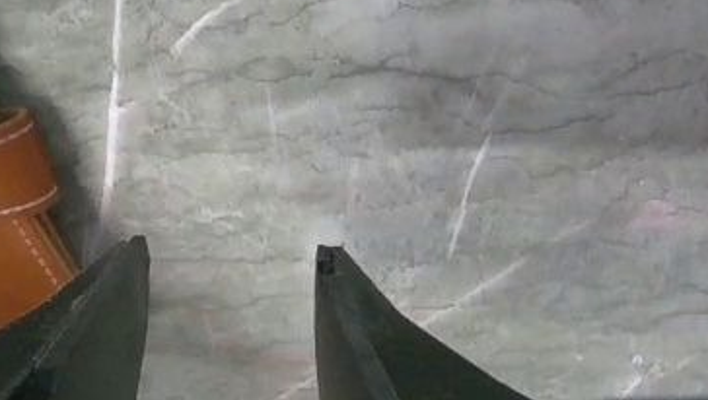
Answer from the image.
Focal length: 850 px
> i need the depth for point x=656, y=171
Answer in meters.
0.162
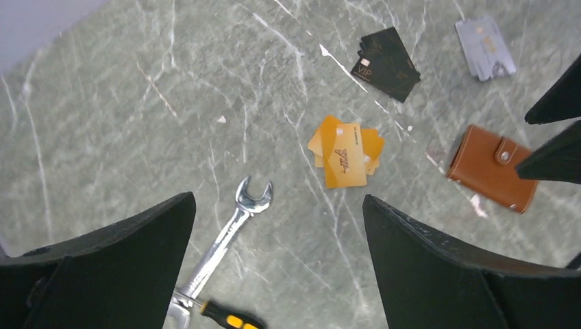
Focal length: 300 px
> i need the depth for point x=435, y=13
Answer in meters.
0.437
